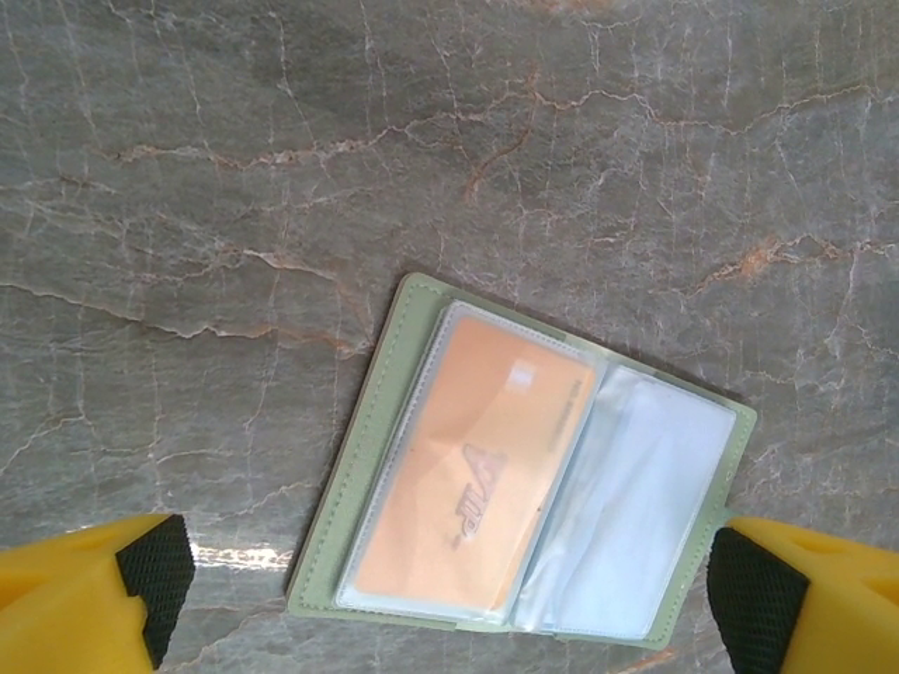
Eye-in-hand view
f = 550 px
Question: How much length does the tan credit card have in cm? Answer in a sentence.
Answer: The real-world length of the tan credit card comes to approximately 9.1 centimetres.

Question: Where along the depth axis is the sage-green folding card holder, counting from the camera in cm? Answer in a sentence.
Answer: The estimated depth of the sage-green folding card holder from the camera is 15.8 centimetres.

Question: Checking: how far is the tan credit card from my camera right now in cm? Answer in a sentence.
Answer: The depth at the tan credit card is 17.4 centimetres.

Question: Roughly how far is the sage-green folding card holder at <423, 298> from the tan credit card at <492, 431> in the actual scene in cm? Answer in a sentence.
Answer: distance from the sage-green folding card holder at <423, 298> to the tan credit card at <492, 431> is roughly 4.9 centimetres

